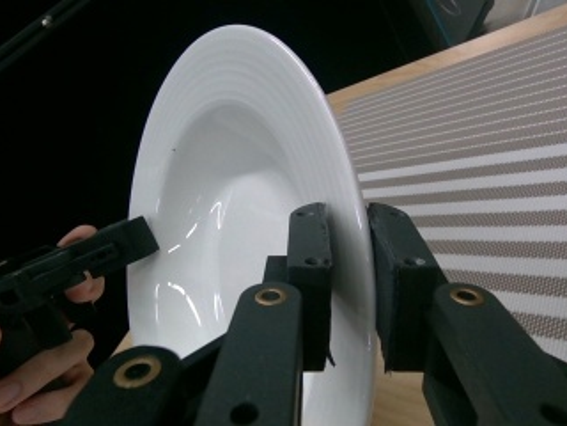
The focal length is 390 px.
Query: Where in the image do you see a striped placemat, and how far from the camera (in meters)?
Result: x=525, y=160, 0.25 m
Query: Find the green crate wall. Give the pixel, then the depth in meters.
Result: not visible
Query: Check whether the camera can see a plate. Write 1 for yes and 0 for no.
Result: 1
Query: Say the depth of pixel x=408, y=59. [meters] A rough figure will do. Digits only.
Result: 1.46
